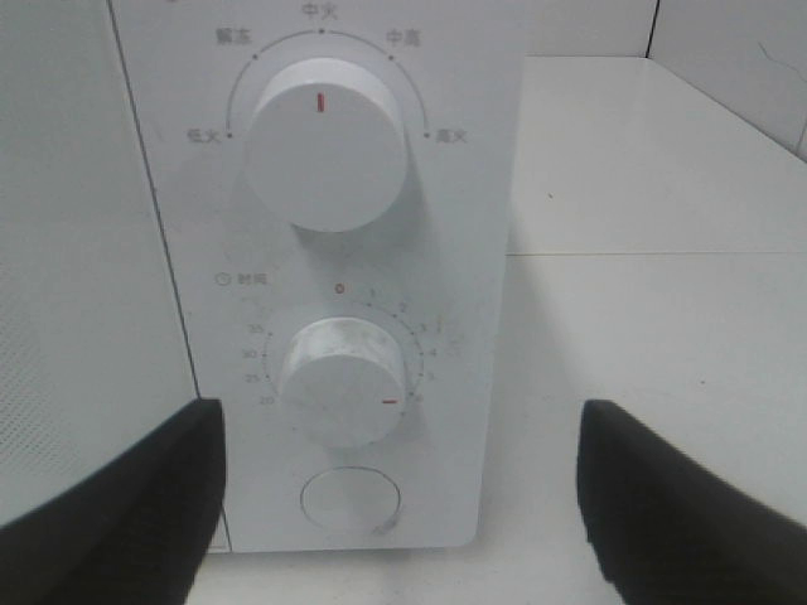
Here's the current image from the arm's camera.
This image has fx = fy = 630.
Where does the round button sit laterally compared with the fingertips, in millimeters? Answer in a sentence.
In the left-right direction, the round button is displaced from the claw by 19 mm left.
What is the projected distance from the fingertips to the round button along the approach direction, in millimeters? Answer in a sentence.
In the pointing direction, the distance still to close between the jaws and the round button is 83 mm.
